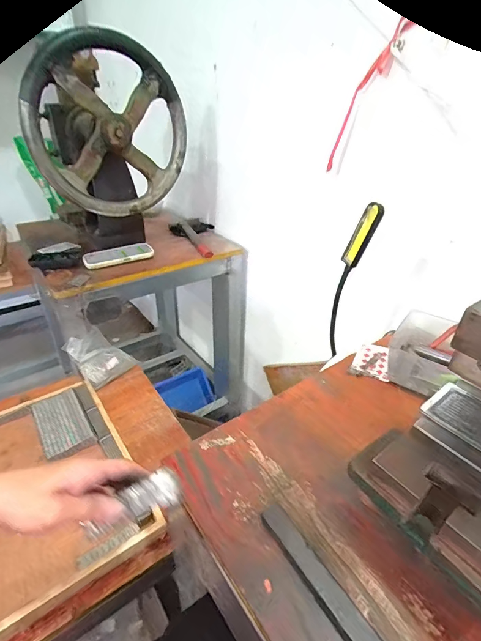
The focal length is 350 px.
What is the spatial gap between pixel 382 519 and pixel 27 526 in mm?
314

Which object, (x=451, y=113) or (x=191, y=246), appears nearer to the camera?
(x=451, y=113)

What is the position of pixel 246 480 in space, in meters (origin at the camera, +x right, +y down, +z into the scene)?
(0.006, 0.173, 0.377)

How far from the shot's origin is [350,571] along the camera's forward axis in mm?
307

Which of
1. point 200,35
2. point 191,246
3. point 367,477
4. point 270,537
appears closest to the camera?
point 367,477

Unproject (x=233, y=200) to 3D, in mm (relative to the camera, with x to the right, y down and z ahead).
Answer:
(-21, -361, 1046)

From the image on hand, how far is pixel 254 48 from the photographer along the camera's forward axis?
74.9 centimetres

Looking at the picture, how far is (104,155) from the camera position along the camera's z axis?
31.16 inches

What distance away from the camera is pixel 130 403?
0.78 m

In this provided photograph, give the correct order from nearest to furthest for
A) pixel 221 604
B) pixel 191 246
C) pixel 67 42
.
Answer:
pixel 221 604 → pixel 67 42 → pixel 191 246

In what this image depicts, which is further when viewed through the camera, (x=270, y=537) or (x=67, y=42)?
(x=67, y=42)

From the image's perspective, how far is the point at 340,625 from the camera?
26.7 centimetres

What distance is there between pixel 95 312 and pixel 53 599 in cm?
51.9

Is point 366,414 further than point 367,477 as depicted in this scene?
Yes

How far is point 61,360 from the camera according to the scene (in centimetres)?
146.7

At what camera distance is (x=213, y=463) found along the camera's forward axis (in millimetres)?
394

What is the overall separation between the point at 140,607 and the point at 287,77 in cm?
126.3

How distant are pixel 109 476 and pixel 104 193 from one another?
726mm

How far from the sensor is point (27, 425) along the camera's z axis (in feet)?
2.34

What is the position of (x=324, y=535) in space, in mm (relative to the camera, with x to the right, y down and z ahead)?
(80, 205, 333)

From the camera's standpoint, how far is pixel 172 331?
62.50 inches

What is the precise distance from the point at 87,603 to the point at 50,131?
1.02 metres

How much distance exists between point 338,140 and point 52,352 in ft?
4.41
